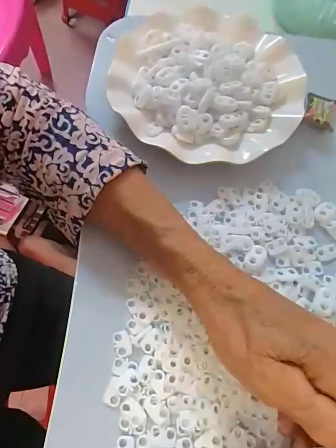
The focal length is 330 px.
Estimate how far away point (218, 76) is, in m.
0.305
